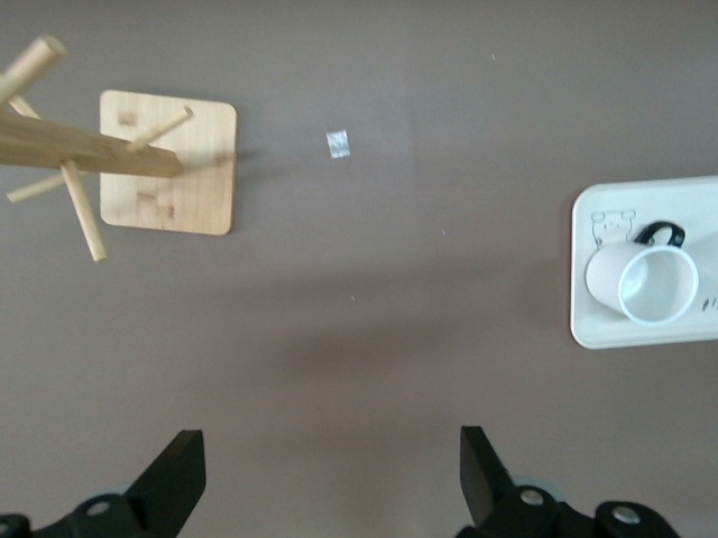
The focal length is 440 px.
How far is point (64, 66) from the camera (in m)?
0.51
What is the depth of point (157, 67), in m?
0.51
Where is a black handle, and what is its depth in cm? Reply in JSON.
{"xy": [646, 234], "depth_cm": 56.3}
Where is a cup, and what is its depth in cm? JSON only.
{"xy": [642, 279], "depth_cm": 58.5}
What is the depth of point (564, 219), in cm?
56.5
